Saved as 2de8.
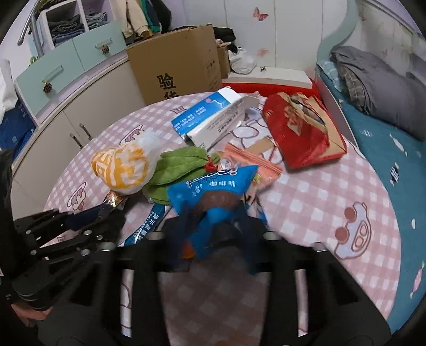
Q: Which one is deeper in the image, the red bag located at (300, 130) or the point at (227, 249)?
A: red bag located at (300, 130)
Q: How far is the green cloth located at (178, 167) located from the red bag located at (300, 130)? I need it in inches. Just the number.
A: 5.3
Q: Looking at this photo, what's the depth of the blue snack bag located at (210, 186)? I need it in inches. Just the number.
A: 4.5
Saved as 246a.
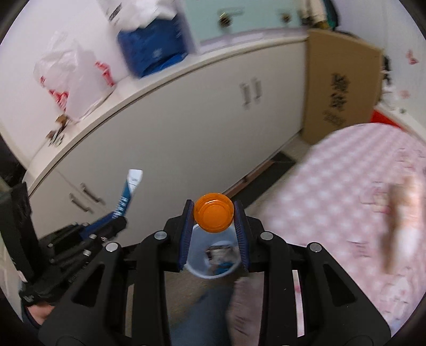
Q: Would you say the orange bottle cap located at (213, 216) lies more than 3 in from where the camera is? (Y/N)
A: Y
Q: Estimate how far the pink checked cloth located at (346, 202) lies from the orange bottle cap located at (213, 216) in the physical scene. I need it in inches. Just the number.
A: 6.7
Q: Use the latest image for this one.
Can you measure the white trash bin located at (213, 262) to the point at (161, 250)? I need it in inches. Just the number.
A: 32.0
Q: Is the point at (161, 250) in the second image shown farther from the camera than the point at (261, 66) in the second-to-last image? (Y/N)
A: N
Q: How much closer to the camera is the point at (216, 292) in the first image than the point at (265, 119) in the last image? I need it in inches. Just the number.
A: 27.3
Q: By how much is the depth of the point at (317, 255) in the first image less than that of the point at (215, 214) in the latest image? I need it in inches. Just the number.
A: 2.3
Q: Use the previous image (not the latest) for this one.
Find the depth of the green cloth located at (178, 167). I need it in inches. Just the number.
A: 6.1
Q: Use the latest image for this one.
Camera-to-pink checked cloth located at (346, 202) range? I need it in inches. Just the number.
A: 5.9
